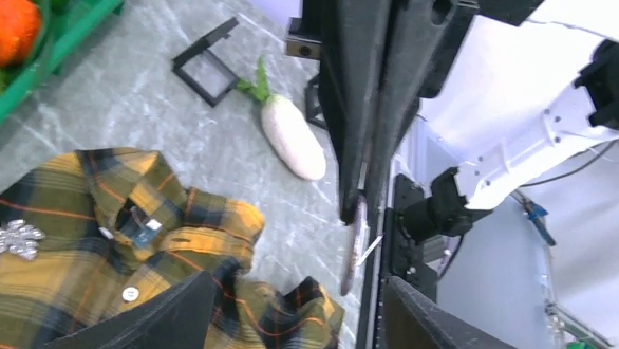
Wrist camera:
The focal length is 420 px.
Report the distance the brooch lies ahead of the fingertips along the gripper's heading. 12.9 cm
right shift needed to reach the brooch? No
